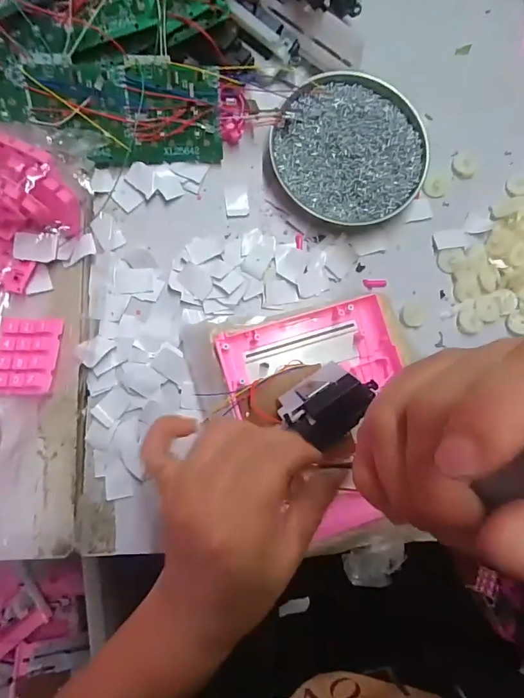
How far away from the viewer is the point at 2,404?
323 millimetres

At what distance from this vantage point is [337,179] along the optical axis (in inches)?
14.42

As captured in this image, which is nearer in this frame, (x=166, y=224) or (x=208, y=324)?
(x=208, y=324)

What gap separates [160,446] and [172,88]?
0.280m

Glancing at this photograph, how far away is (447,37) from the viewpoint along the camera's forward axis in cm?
40.2

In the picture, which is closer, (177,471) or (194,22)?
(177,471)

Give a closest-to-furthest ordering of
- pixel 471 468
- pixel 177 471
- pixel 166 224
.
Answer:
pixel 471 468 < pixel 177 471 < pixel 166 224

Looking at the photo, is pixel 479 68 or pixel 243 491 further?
pixel 479 68

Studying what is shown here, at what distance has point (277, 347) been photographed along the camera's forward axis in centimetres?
33.2

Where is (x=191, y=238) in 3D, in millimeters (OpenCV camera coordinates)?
(-61, -95, 361)

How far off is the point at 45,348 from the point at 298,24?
1.132 ft

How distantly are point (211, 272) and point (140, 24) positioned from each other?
0.624 feet

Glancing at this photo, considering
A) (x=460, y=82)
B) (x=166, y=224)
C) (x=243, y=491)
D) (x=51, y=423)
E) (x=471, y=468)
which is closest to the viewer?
(x=471, y=468)

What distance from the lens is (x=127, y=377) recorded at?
340 mm

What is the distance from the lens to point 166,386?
1.130 ft

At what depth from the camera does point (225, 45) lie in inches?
13.49

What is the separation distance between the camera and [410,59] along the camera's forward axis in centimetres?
39.6

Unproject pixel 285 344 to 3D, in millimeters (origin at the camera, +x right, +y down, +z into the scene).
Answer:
(19, -4, 333)

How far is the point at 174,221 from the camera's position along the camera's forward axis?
0.363m

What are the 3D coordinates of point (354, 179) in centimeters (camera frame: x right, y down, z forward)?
(8.1, -14.8, 36.6)

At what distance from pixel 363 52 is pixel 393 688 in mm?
497

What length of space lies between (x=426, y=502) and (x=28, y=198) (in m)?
0.306

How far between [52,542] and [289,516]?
200 millimetres
